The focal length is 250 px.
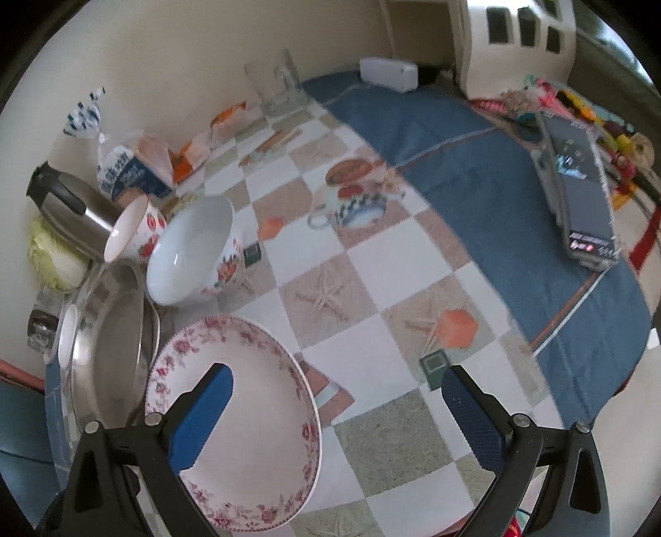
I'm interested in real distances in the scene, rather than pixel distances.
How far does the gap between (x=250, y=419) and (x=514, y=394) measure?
197 mm

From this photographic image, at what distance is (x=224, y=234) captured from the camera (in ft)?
0.724

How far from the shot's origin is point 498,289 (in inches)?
6.48

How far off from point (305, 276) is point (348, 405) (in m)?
0.110

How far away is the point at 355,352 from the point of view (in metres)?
0.178

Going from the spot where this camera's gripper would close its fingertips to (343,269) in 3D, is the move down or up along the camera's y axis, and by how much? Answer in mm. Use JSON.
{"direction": "up", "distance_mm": 54}

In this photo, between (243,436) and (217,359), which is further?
(217,359)

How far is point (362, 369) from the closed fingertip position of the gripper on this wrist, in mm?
51

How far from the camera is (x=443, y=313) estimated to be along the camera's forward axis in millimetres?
171

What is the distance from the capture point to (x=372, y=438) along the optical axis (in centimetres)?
15.1

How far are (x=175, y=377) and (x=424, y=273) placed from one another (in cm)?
24.0

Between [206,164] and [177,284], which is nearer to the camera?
[177,284]

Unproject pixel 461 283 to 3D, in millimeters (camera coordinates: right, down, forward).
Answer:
(96, -5, 175)

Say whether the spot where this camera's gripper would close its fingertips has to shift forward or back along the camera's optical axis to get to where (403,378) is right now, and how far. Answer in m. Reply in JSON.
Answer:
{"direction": "forward", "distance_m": 0.033}

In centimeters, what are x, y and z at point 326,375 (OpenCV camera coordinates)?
(-0.6, 6.1, 17.7)

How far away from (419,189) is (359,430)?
8.33 inches

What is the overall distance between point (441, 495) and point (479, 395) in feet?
0.370

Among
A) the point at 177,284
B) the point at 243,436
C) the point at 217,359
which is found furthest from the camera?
the point at 177,284

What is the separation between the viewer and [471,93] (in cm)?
25.4

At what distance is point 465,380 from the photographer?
0.087 m

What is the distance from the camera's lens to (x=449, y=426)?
14.0 cm

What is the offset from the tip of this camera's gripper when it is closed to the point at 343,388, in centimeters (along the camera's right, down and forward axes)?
(0.5, 3.2, 4.1)

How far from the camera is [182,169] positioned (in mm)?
344

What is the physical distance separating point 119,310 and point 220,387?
0.907ft

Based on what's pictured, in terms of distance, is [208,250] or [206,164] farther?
[206,164]

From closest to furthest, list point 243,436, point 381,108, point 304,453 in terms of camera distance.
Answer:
point 304,453 → point 243,436 → point 381,108

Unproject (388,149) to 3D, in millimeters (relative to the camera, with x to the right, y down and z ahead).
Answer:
(60, -161, 251)
